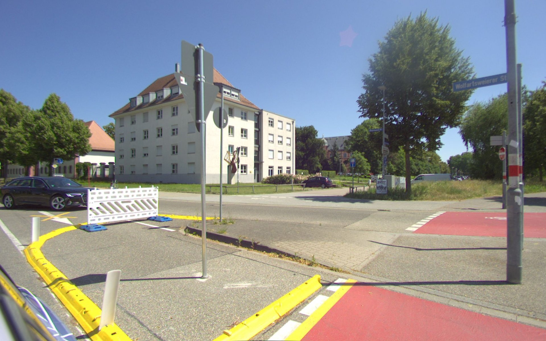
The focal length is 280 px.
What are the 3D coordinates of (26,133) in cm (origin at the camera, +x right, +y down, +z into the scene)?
(-3358, -480, 3940)

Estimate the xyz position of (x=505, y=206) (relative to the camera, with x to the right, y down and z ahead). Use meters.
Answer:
(11.09, 1.69, 13.28)

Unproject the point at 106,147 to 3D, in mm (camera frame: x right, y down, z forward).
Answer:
(-37679, -4859, 65839)

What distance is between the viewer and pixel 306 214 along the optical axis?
10821 mm

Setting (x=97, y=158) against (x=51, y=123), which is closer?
(x=51, y=123)

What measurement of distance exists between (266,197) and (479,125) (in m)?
28.4

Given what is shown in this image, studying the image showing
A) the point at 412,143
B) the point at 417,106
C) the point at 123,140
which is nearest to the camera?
the point at 417,106

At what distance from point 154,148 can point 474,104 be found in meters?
39.6

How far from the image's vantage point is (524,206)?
1314 centimetres

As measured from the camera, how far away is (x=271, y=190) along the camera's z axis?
26.6 meters

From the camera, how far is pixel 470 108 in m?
17.3

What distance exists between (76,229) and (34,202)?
675 centimetres

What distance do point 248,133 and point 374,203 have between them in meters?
31.3

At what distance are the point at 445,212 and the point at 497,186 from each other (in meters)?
16.8

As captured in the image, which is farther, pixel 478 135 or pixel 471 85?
pixel 478 135

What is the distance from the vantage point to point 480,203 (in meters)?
14.4

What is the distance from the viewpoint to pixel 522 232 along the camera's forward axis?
23.4 feet

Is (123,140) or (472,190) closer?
(472,190)

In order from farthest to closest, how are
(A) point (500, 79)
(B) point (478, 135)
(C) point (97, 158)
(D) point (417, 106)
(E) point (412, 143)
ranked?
(C) point (97, 158) > (B) point (478, 135) > (E) point (412, 143) > (D) point (417, 106) > (A) point (500, 79)

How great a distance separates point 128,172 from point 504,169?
52.7m

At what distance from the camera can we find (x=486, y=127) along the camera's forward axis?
31710 mm

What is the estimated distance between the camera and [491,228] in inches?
297

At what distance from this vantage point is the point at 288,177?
40030 millimetres
